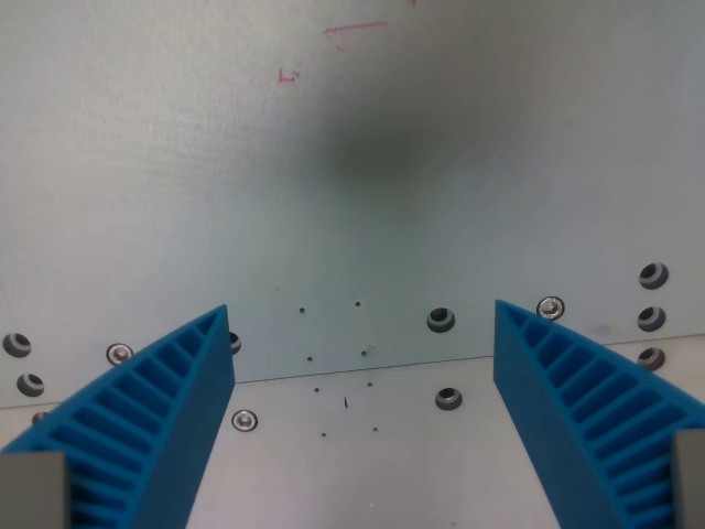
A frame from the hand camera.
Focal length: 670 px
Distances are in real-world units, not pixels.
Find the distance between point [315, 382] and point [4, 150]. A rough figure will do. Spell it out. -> Two hundred thirty millimetres.
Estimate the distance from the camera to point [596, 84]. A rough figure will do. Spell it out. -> Three hundred seventy-three millimetres.
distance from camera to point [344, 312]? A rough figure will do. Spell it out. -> Four hundred twenty-one millimetres.
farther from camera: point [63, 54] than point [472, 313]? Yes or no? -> No.
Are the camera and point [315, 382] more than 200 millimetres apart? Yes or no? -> Yes.
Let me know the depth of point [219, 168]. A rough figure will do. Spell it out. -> Three hundred eighty-seven millimetres.
